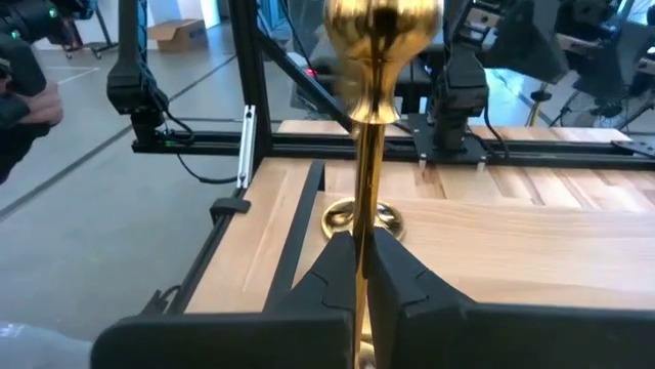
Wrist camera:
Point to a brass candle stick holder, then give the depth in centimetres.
column 369, row 123, 8.9 cm
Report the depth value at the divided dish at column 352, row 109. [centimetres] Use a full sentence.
This image doesn't seem to have a divided dish in it.
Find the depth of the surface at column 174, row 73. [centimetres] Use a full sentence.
Along the camera's viewing axis, the surface at column 174, row 73 is 362.9 cm out.
